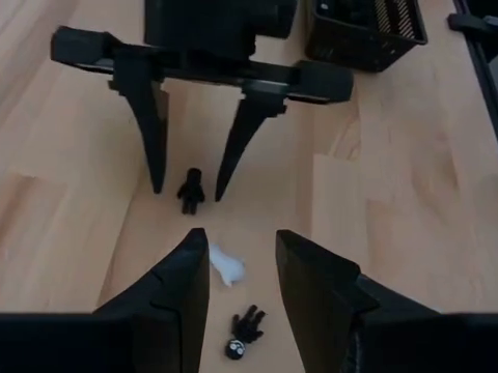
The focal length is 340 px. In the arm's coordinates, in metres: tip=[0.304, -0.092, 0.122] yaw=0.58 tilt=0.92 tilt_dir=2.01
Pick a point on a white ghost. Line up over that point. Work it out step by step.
White ghost: pixel (226, 263)
Where the gripper would land: (200, 322)
Offset right in the picture: about 0.016 m
Offset up in the picture: about 0.037 m
Picture right, in the arm's axes = (cos(yaw), sin(yaw)) = (cos(0.58), sin(0.58)) = (0.836, 0.548)
Picture up, in the arm's axes = (-sin(yaw), cos(yaw)) = (-0.548, 0.836)
Move = offset right * picture right + offset up * picture up = 0.016 * (0.836, 0.548) + 0.037 * (-0.548, 0.836) = (-0.007, 0.040) m
New position = tip + move = (0.304, -0.092) + (-0.007, 0.040) = (0.297, -0.052) m
Distance to move = sqrt((-0.007)^2 + 0.040^2) = 0.041 m
Already lined up (within 0.02 m)? 0.041 >= 0.02, so no
